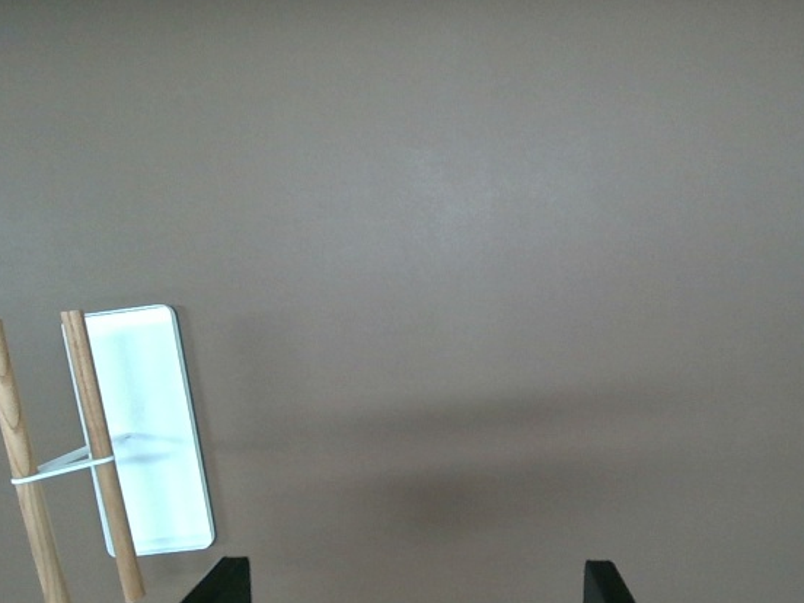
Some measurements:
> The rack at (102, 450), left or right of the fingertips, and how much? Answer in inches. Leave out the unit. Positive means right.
-10.3
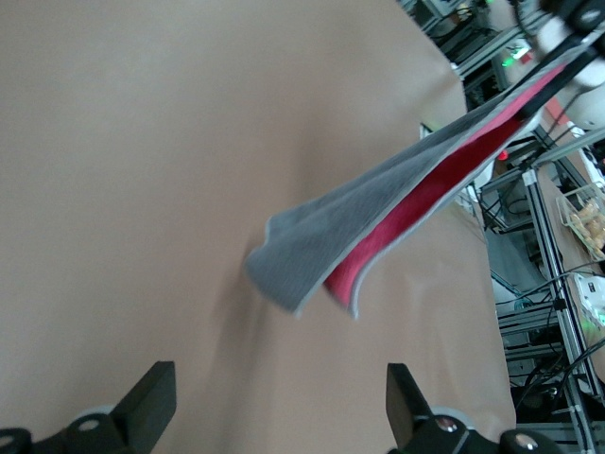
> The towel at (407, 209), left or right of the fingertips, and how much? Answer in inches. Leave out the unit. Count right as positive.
3.3
